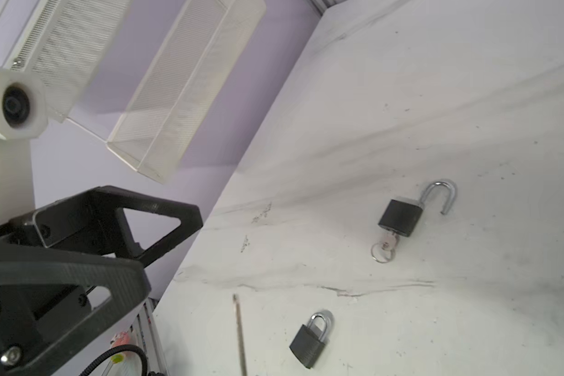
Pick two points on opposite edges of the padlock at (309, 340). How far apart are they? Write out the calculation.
Actual size: about 5.5 cm
Opposite edges: (299, 359), (327, 311)
Size in pixels = sqrt((327 - 299)^2 + (359 - 311)^2) = 56 px
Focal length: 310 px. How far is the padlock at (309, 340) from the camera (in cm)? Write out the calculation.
Distance from the camera = focal length * actual size / size in pixels = 310 * 5.5 / 56 = 30.4 cm
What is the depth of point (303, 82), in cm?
58.4
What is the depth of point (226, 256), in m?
0.530
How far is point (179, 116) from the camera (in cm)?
47.0
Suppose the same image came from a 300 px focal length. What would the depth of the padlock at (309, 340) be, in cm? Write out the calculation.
Distance from the camera = focal length * actual size / size in pixels = 300 * 5.5 / 56 = 29.5 cm
